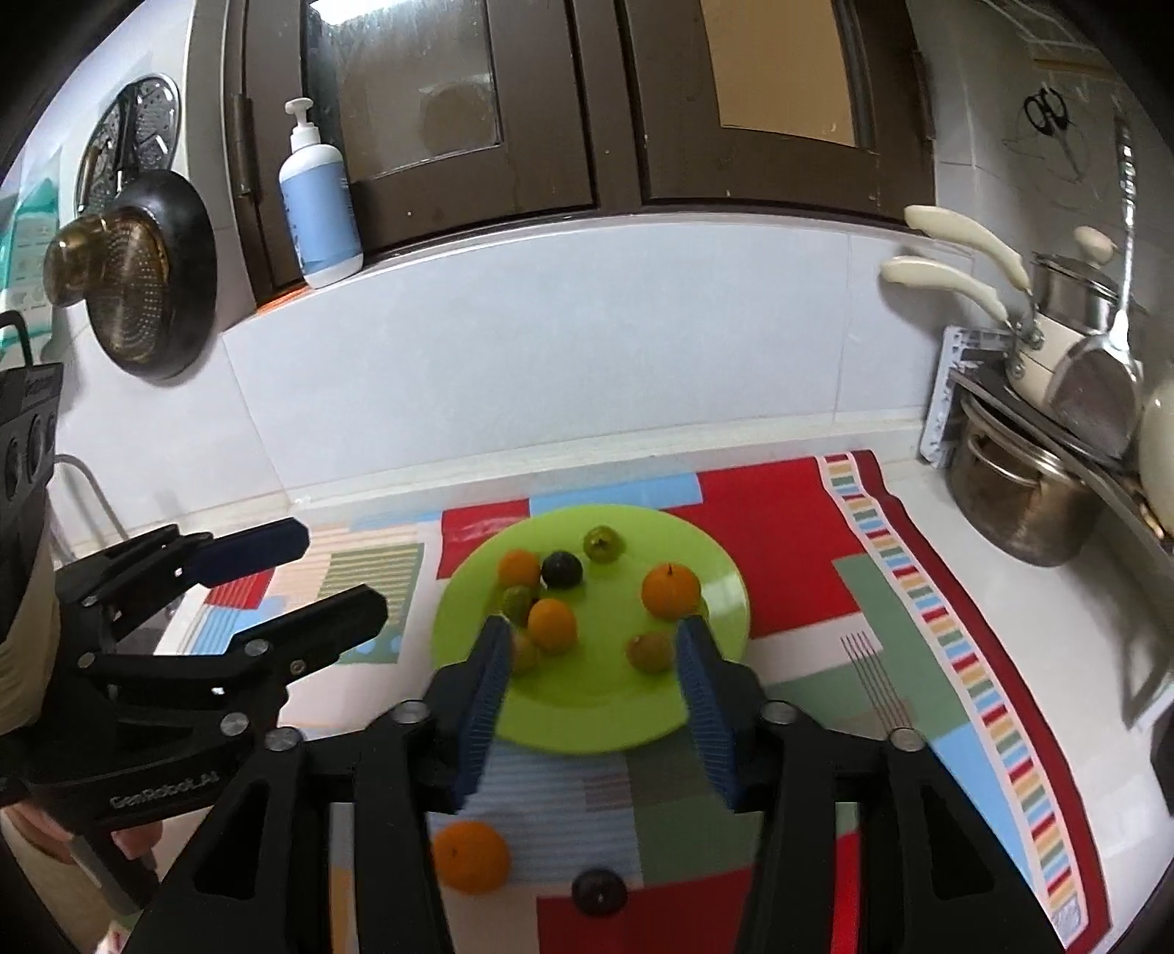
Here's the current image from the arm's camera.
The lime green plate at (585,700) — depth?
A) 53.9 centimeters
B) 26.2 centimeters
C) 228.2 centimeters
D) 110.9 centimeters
B)
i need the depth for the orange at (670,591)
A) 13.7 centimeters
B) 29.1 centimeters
B)
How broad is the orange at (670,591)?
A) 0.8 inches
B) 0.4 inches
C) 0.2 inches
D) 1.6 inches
D)
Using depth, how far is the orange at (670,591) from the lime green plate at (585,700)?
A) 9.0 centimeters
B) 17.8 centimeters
A)
